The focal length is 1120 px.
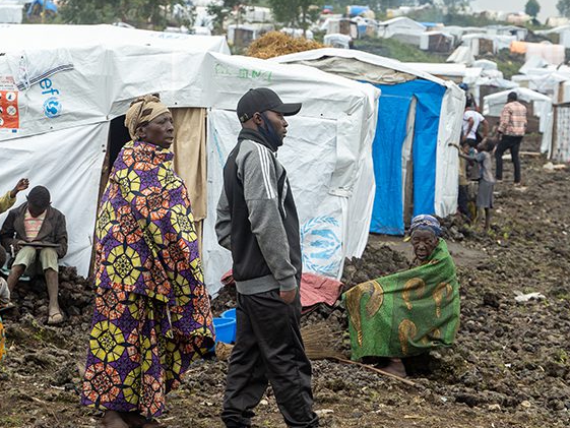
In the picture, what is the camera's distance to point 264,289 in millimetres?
4819

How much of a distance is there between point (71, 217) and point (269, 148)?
14.6 feet

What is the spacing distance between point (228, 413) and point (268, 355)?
40cm

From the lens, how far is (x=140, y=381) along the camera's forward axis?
5457 millimetres

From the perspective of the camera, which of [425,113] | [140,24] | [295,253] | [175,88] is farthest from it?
[140,24]

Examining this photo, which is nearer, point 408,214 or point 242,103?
point 242,103

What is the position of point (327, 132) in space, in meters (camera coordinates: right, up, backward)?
(0.38, 0.72, -9.91)

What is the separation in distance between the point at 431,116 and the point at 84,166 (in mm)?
5807

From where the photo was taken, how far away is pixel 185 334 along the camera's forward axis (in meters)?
5.40

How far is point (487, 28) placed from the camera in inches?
3033

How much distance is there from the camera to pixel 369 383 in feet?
22.8

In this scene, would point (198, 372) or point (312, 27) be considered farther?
point (312, 27)

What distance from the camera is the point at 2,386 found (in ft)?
20.6

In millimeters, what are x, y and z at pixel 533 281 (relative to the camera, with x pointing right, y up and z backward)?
(2680, -720, -12160)

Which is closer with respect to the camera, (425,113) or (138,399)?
(138,399)

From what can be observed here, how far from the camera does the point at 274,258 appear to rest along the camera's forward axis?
473 centimetres

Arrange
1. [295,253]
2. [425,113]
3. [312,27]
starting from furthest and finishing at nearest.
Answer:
[312,27] > [425,113] > [295,253]

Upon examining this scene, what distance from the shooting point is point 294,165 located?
9.90 m

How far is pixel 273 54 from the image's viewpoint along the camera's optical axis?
16.2 meters

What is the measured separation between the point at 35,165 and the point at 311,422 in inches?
192

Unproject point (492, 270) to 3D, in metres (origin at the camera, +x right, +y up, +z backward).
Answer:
(2.27, -0.62, -12.37)

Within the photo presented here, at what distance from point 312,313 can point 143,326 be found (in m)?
3.39

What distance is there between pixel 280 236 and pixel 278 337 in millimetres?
447
